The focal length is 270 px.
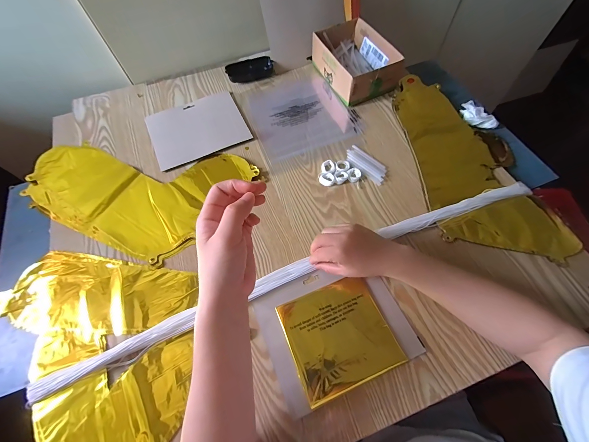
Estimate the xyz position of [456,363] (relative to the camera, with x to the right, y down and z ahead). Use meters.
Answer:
(0.215, 0.190, 0.359)

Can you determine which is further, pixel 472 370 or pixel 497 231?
pixel 497 231

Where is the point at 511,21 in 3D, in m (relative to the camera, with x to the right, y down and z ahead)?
(0.948, -0.871, 1.181)

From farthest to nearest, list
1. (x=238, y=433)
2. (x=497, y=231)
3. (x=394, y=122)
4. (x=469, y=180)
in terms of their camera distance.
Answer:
(x=394, y=122)
(x=469, y=180)
(x=497, y=231)
(x=238, y=433)

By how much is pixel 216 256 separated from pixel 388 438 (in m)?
0.447

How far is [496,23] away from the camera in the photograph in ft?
4.019

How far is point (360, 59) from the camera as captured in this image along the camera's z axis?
0.637 metres

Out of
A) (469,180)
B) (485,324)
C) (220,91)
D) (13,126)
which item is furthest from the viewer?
(13,126)

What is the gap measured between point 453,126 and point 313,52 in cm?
36.1

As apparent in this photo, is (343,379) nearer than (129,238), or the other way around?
(343,379)

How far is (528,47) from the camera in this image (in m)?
1.189

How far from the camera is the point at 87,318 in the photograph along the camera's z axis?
41.2cm

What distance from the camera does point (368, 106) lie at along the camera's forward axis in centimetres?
59.8

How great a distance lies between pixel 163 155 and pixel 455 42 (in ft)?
5.232

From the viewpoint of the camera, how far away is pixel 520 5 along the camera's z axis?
1.116m

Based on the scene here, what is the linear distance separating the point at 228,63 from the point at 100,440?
0.762 metres

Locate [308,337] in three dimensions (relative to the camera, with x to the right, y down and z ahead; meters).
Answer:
(0.019, 0.161, 0.374)

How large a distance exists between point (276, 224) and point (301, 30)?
498mm

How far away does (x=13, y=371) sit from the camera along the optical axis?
0.401m

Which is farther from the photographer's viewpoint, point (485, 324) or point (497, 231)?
point (497, 231)

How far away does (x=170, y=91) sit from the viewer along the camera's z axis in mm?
654

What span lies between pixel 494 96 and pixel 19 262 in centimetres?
202.9

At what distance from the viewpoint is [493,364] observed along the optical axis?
1.170 ft
